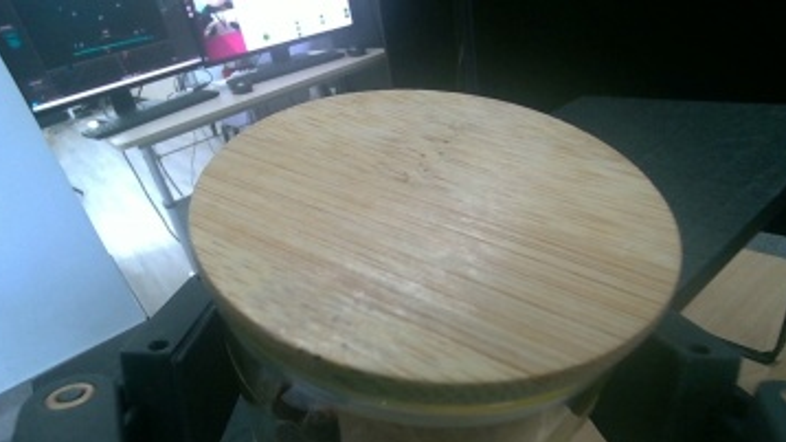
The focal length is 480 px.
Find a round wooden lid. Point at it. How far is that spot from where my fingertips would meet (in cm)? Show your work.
Where the fingertips would meet: at (402, 295), depth ≈ 11.4 cm
Round wooden lid: at (438, 247), depth ≈ 6.5 cm
Forward = object depth − fingertip depth = 6.5 − 11.4 = -4.9 cm
Right of the fingertips ≈ 0.1 cm
Down from the fingertips ≈ -1.0 cm
Total distance = √(forward² + right² + down²) = √((-4.9)² + 0.1² + (-1.0)²) = 5.0 cm
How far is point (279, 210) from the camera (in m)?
0.070
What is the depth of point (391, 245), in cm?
6.5
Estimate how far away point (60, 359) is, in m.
1.621
